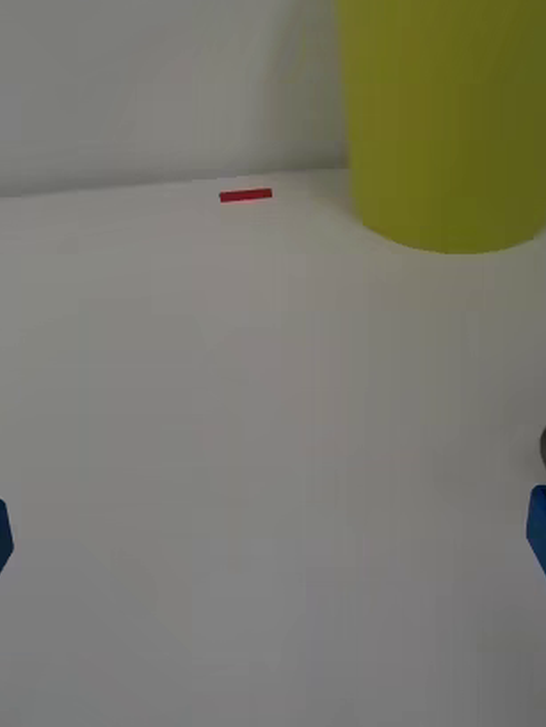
- Which is nearer in depth, the point at (269,704) or the point at (507,87)? Answer in a sentence.
- The point at (269,704) is in front.
- Which is nearer in depth, the point at (4,381) or the point at (118,23)? Answer in a sentence.
- The point at (4,381) is in front.
- Which is nearer in depth, the point at (50,635) or the point at (415,134)? Answer in a sentence.
- The point at (50,635) is in front.
- Along the viewing direction, how far away is the point at (312,511)? Tell me briefly.
- Looks like 13.0 inches.
- how far apart the point at (50,635) and the point at (415,134)
Tell me briefly.
- Close to 14.2 inches.
